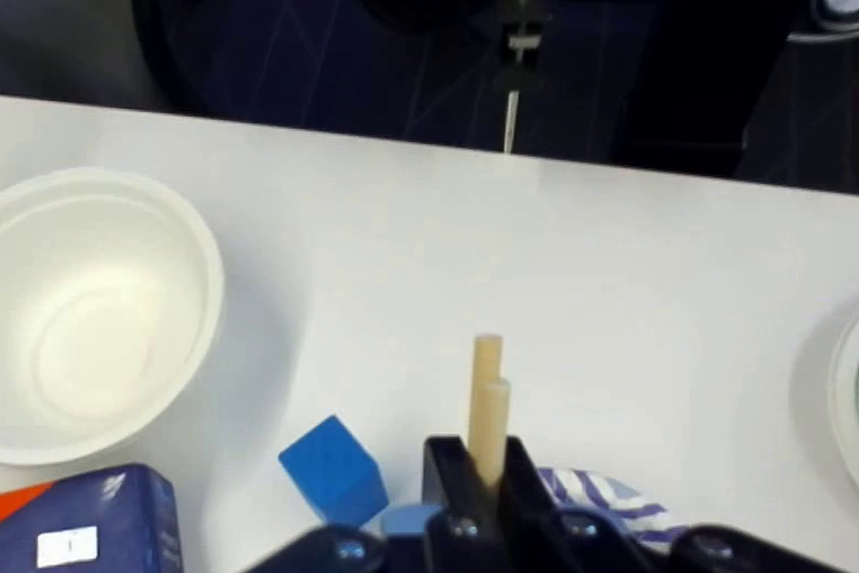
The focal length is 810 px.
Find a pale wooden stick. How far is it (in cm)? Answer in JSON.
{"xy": [491, 397], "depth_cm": 16.0}
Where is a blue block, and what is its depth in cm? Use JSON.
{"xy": [334, 472], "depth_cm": 32.1}
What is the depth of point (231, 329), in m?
0.417
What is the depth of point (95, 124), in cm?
48.2
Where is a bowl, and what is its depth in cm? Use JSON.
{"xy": [63, 308], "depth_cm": 42.7}
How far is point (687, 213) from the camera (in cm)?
40.7
